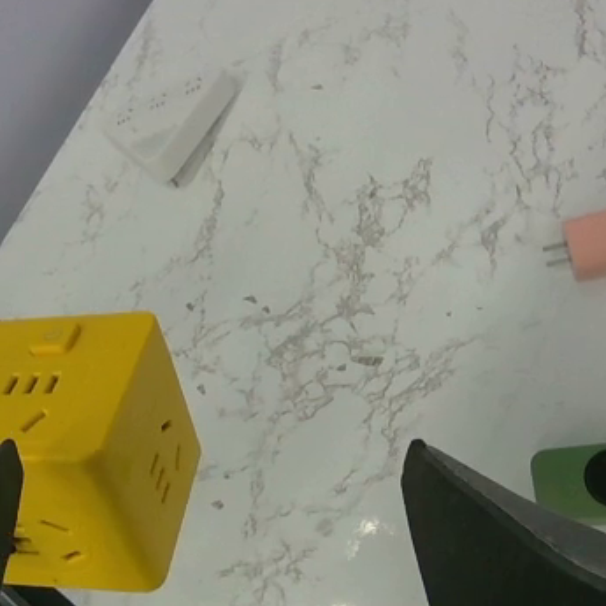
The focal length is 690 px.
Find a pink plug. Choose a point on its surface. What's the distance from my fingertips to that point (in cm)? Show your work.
Where the fingertips would meet: pixel (209, 461), depth ≈ 14.9 cm
Pink plug: pixel (599, 241), depth ≈ 46.9 cm
Ahead = object depth - fingertip depth = 46.9 - 14.9 = 32.0 cm
Right of the fingertips ≈ 26.4 cm
Down from the fingertips ≈ -10.6 cm
Total distance = √(ahead² + right² + down²) = √(32.0² + 26.4² + (-10.6)²) = 42.8 cm
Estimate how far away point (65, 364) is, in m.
0.192
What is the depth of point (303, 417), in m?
0.555
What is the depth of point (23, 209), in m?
0.806
